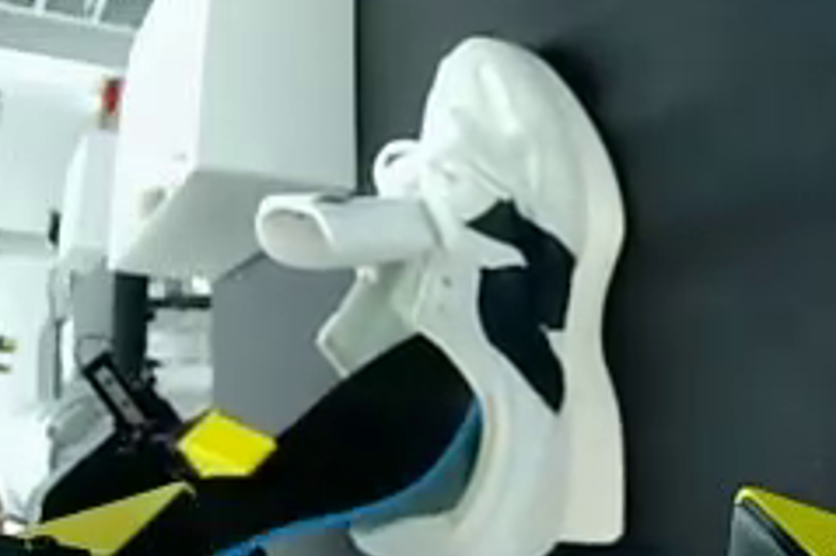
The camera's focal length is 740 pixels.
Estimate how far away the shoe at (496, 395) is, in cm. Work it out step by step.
Actual size ≈ 21.3 cm
Edges: (417, 137), (545, 551)
Size in the image = √((545 − 417)² + (551 − 137)²) = 433 px
Distance = focal length × actual size / size in the image = 740 × 21.3 / 433 = 36.4 cm
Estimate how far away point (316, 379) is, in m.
0.634
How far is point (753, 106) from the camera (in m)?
0.314
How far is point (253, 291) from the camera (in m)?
0.776
